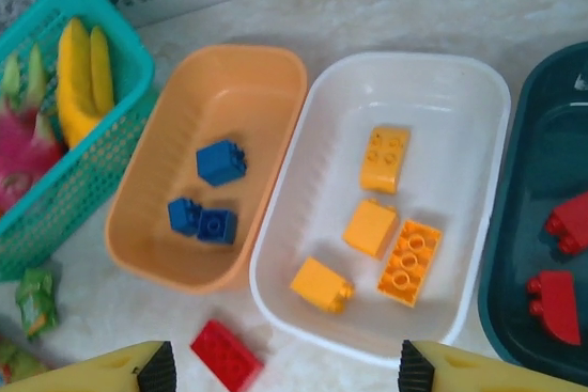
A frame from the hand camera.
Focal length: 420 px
Input: To end up at the white bowl at [446, 92], should the orange bowl at [232, 81] be nudged left or right?
[1] right
[2] left
Output: 1
Input: Left or right: which way does the dark teal bowl at [558, 145] travel to reach the white bowl at [446, 92] in this shot?
[1] left
[2] right
Output: 1
Input: Up or down: where is the dark teal bowl at [558, 145] in the image relative to the orange bowl at [232, 81]?
[1] down
[2] up
Output: 1
Input: if the fingers only open to 80 millimeters, is the white bowl at [446, 92] narrow enough for them?
[1] Yes
[2] No
Output: 2
